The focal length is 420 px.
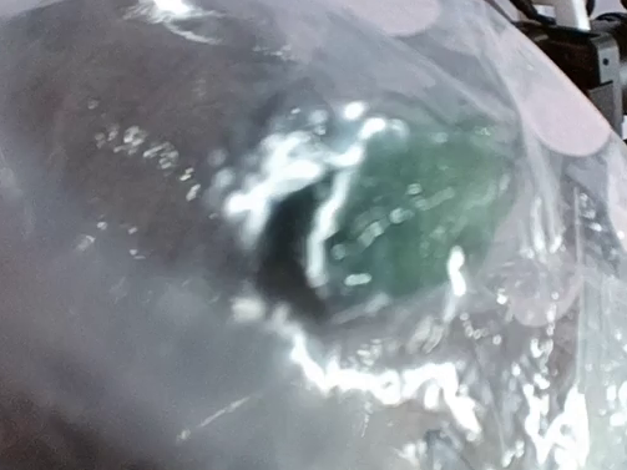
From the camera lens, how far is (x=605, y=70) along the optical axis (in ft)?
0.44

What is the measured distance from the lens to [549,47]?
0.518 ft

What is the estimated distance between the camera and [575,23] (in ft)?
0.48

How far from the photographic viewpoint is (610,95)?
0.14 m
